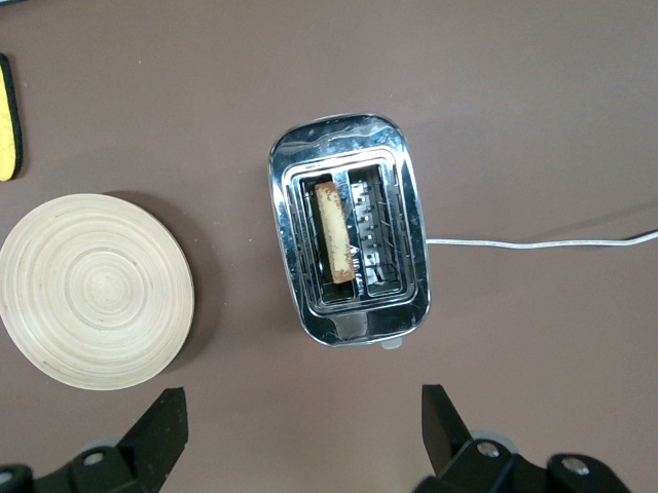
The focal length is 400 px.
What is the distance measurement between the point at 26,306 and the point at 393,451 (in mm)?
632

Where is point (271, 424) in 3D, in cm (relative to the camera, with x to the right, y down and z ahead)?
(-9.9, 29.3, 65.7)

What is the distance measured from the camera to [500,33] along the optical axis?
0.563 m

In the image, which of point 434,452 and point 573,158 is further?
point 573,158

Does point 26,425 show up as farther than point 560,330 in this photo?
Yes

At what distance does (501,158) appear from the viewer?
58.8cm

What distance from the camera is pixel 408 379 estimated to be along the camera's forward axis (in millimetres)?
639

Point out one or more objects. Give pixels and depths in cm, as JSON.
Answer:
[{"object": "toaster", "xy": [350, 229], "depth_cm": 43.6}]

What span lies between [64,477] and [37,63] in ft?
2.271

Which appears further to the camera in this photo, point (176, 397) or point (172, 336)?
point (172, 336)

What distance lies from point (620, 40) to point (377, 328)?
0.539 m

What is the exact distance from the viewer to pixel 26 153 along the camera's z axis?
1.986 ft

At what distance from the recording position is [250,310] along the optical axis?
63.2cm

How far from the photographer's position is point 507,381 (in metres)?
0.636

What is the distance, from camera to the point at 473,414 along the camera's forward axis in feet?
2.118

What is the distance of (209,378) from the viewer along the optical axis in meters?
0.651

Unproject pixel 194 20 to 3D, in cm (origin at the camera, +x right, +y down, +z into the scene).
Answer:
(-19.8, -33.0, 56.9)

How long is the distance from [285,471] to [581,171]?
0.674 meters
